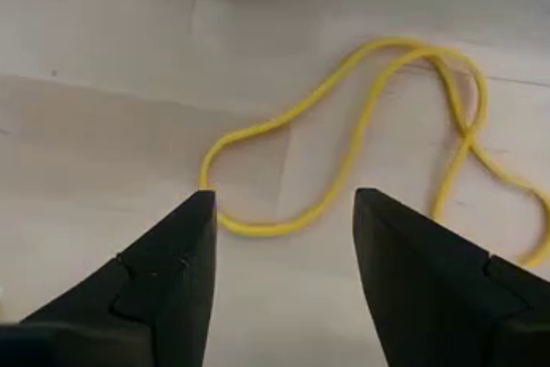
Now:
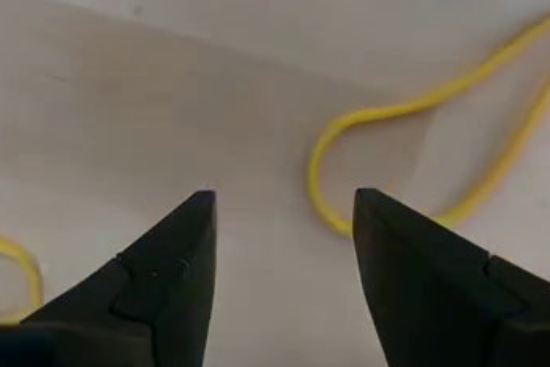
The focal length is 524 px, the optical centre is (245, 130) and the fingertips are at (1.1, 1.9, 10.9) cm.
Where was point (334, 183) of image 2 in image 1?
[226, 192]
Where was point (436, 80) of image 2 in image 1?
[287, 101]
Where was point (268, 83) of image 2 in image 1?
[161, 118]
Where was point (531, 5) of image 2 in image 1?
[347, 40]
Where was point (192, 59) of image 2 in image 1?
[101, 106]
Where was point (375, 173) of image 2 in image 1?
[256, 179]
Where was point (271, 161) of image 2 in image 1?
[173, 179]
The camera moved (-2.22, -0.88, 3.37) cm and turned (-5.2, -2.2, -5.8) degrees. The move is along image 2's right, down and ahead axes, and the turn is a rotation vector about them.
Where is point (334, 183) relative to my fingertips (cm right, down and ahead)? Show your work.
In image 1: (226, 192)
Lens distortion: small
With the camera's turn undone = (226, 192) rotated by (5.2, 2.2, 5.8) degrees = (242, 143)
Parallax in x = 242 - 334 = -92 px
Pixels from centre = 242 - 245 = -3 px
Depth = (focal length * move right - pixels from centre * move ahead) / parallax = (524 * (-2.22) - (-3) * 3.37) / (-92) = (-1163.28 - (-10.11)) / (-92) = -1153.17 / (-92) = 12.5 cm
Right of the camera = (x - centre x) * depth / focal length = (334 - 245) * 12.5 / 524 = 2.1 cm
Down from the camera = (y - centre y) * depth / focal length = (183 - 130) * 12.5 / 524 = 1.3 cm
From the fingertips = (right, down, depth) - fingertips = (2.1, 1.3, 12.5) - (1.1, 1.9, 10.9) = (1.0, -0.6, 1.6) cm
Between the fingers? no
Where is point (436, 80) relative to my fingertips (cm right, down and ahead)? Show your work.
In image 1: (287, 101)
Lens distortion: small
With the camera's turn undone = (287, 101) rotated by (5.2, 2.2, 5.8) degrees = (313, 58)
Parallax in x = 313 - 436 = -123 px
Pixels from centre = 313 - 245 = 68 px
Depth = (focal length * move right - pixels from centre * move ahead) / parallax = (524 * (-2.22) - 68 * 3.37) / (-123) = (-1163.28 - 229.16) / (-123) = -1392.44 / (-123) = 11.3 cm
Right of the camera = (x - centre x) * depth / focal length = (436 - 245) * 11.3 / 524 = 4.1 cm
Down from the camera = (y - centre y) * depth / focal length = (80 - 130) * 11.3 / 524 = -1.1 cm
From the fingertips = (right, down, depth) - fingertips = (4.1, -1.1, 11.3) - (1.1, 1.9, 10.9) = (3.0, -3.0, 0.4) cm
Between the fingers? no
